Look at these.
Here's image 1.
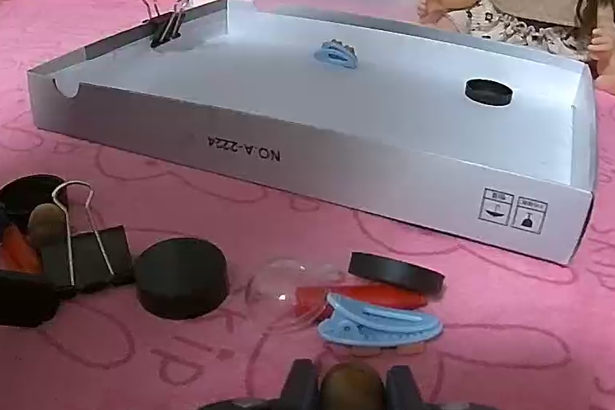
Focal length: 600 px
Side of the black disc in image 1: left.
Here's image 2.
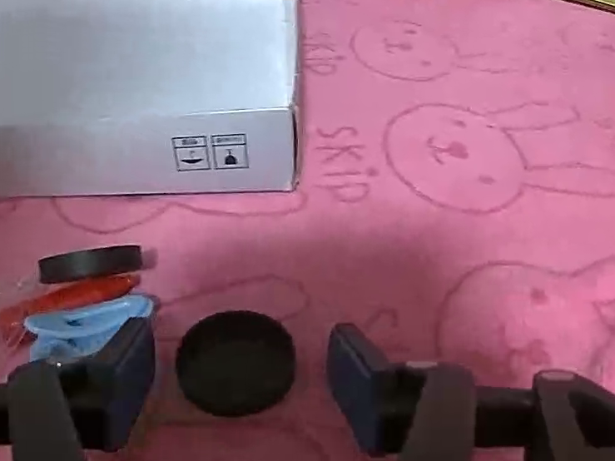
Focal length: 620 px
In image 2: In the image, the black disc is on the left.
